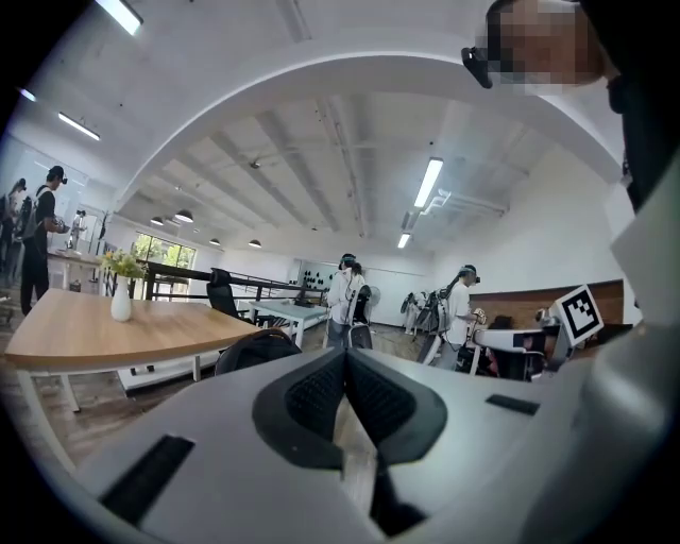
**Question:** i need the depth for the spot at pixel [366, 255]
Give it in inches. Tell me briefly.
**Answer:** In camera coordinates, the spot at pixel [366, 255] has a depth of 247.8 in.

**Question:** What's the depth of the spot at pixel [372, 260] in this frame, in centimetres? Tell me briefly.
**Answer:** The distance between the lens and the spot at pixel [372, 260] is 621.8 cm.

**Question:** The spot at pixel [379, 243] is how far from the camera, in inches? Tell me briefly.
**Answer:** The spot at pixel [379, 243] is at a depth of 247.5 in.

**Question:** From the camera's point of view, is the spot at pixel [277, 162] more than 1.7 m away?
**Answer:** Yes

